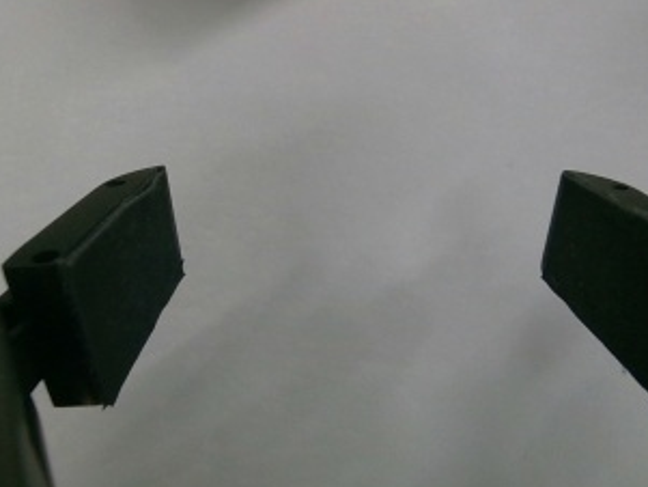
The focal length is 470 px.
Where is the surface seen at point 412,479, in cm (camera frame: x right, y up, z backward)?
(2.1, -5.5, -10.8)

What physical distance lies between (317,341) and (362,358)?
13 millimetres

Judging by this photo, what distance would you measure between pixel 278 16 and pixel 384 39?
4.3cm

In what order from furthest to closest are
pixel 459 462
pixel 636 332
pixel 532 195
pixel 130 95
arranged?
pixel 130 95 → pixel 532 195 → pixel 459 462 → pixel 636 332

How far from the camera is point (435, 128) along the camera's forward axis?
0.16m

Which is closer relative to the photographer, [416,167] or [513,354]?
[513,354]

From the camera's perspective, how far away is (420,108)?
160 mm

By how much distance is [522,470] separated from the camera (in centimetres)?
10.8

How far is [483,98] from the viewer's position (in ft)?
0.53

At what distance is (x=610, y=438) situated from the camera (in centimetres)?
11.1

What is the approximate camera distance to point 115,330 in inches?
3.01

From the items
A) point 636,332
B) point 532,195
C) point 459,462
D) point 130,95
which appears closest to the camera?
point 636,332

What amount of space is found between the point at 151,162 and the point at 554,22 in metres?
0.16

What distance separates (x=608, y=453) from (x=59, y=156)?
0.18 meters

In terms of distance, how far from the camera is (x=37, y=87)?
16.7 centimetres

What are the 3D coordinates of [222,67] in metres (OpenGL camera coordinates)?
(-0.037, 0.064, -0.170)

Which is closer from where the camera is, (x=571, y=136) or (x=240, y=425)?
(x=240, y=425)

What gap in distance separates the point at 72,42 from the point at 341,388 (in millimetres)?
162

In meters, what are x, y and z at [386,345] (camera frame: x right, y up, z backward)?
(0.016, -0.027, -0.123)

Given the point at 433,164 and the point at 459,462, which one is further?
the point at 433,164

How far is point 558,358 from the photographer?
0.12 meters

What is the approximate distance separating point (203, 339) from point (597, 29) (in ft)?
0.60

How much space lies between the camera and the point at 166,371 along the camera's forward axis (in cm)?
12.0
